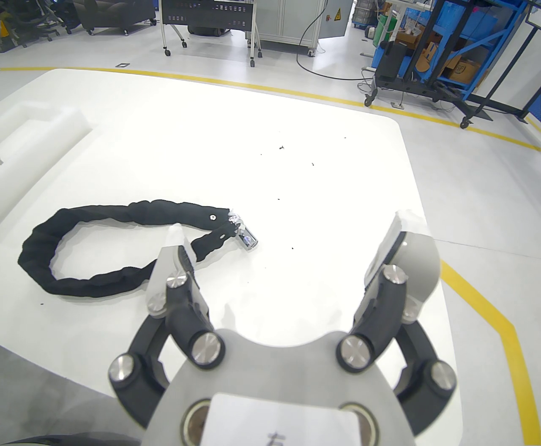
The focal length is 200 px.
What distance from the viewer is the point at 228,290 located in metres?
0.238

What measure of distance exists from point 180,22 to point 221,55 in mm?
575

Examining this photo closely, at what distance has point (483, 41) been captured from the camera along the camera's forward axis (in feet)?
5.946

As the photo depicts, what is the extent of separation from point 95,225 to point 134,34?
4537mm

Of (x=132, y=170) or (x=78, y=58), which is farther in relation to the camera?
(x=78, y=58)

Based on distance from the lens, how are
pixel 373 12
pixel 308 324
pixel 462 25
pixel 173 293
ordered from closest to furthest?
pixel 173 293 → pixel 308 324 → pixel 462 25 → pixel 373 12

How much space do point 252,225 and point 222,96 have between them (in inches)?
14.46

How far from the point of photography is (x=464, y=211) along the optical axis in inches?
47.47

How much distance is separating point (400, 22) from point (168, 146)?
3125 millimetres

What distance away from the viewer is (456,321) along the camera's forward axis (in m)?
0.826

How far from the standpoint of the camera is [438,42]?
2028mm

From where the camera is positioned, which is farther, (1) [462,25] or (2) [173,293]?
(1) [462,25]

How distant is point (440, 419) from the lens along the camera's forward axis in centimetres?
18.3

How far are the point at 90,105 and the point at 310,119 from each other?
502 millimetres

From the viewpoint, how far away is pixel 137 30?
3.165 m

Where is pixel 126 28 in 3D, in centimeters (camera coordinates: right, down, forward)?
(-244.9, -301.4, 294.6)

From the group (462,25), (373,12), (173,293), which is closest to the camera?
(173,293)

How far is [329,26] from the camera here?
2.765 meters

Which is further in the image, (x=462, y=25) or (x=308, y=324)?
(x=462, y=25)

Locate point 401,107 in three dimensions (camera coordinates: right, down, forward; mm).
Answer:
(1246, -1075, 1999)

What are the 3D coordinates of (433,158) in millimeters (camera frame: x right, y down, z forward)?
(1180, -423, 1507)

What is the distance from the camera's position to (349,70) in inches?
103.07

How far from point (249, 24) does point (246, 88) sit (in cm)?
90.5
